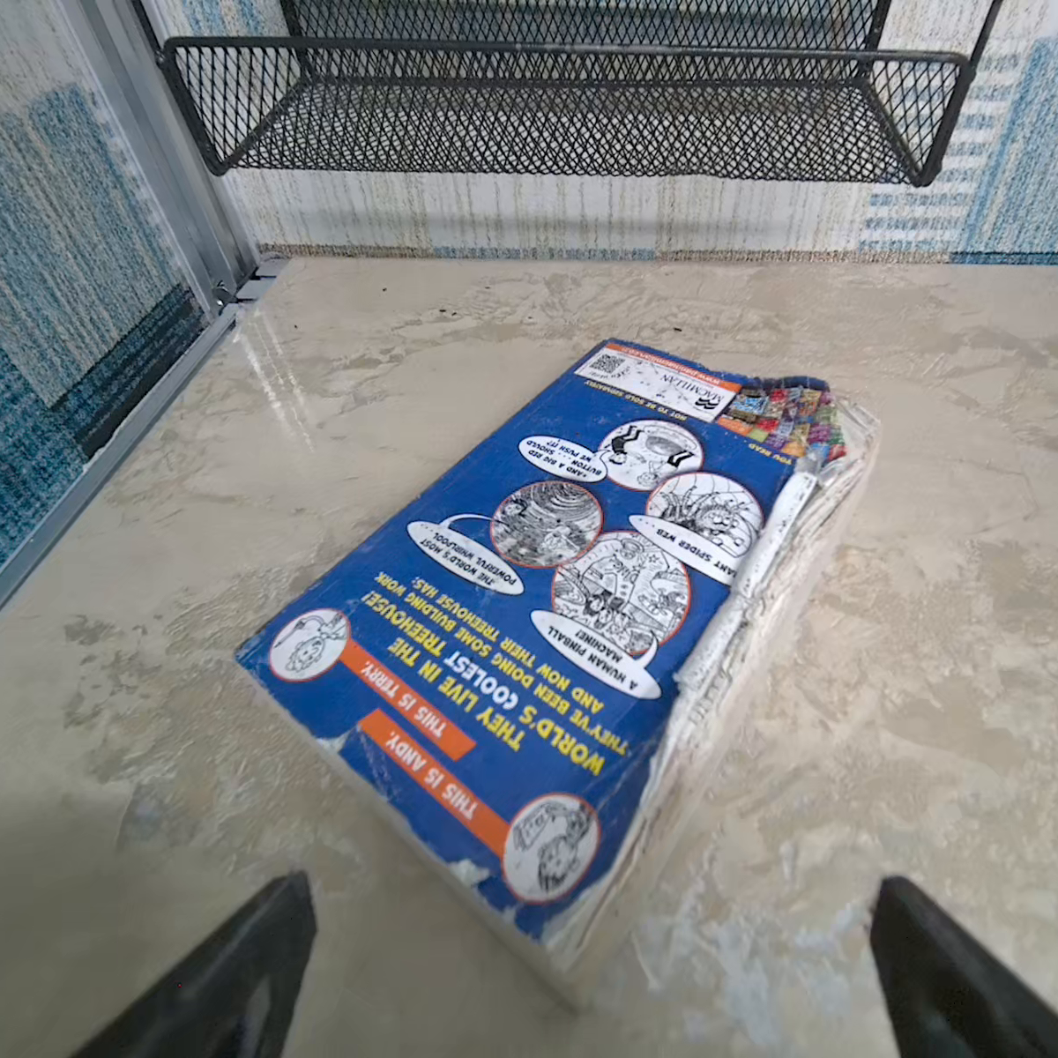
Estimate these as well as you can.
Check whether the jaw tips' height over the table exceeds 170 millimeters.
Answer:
Nope
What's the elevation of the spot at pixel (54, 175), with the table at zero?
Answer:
66 millimeters
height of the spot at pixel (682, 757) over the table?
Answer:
33 millimeters
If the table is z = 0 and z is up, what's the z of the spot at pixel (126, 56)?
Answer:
101 millimeters
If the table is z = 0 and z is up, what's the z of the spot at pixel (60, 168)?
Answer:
67 millimeters
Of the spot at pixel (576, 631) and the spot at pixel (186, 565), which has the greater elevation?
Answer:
The spot at pixel (576, 631)
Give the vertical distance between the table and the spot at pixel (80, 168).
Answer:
63 millimeters
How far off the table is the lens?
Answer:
176 millimeters
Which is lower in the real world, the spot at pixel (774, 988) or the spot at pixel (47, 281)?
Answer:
The spot at pixel (774, 988)
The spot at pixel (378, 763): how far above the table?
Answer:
29 millimeters
